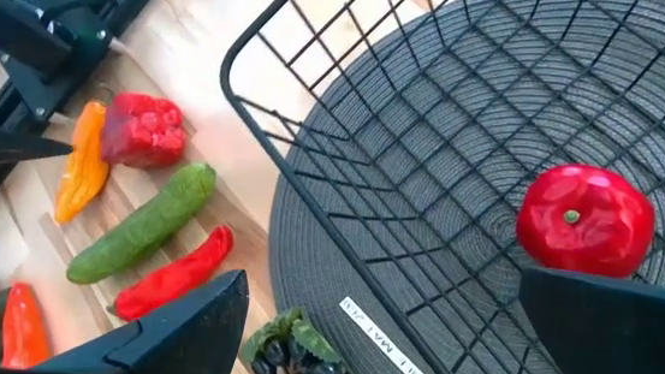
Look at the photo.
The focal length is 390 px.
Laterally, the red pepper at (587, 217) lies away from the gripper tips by 4.4 in right.
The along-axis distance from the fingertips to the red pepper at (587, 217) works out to 3.7 in.
